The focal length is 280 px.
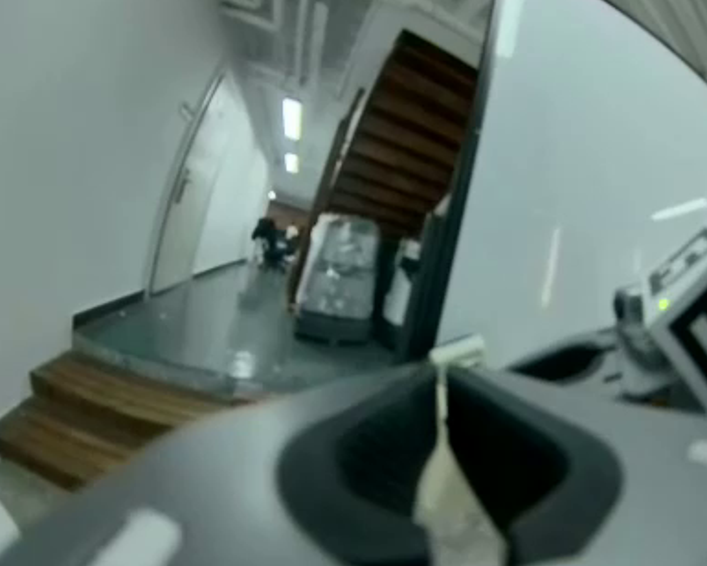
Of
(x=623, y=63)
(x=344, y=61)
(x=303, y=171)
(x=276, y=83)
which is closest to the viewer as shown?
(x=623, y=63)

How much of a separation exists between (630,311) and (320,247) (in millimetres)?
2359

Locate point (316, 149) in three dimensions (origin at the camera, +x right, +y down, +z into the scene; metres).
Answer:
(-0.598, -1.852, 3.748)

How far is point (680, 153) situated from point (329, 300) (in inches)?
91.49

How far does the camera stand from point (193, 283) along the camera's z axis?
2.962 m

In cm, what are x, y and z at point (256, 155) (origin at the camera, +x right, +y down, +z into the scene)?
(-143.5, -170.3, 370.2)

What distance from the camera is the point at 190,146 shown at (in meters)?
2.059

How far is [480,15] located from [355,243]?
6.478 ft

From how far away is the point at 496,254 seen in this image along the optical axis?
0.277 meters

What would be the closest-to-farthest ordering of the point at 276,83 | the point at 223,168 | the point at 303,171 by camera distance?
the point at 276,83
the point at 223,168
the point at 303,171

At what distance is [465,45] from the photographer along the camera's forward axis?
4.332 feet

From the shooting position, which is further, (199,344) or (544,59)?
(199,344)

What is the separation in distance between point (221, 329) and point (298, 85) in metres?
2.315

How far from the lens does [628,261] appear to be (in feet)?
0.857

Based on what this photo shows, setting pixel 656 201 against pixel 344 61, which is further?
pixel 344 61

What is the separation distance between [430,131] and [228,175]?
230.5cm

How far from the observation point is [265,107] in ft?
9.874

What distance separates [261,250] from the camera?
15.750ft

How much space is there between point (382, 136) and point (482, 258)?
236.7cm

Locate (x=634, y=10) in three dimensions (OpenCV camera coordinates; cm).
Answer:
(151.3, -157.2, 54.2)

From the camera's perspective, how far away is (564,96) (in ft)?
0.812

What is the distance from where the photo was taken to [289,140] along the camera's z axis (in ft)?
11.672
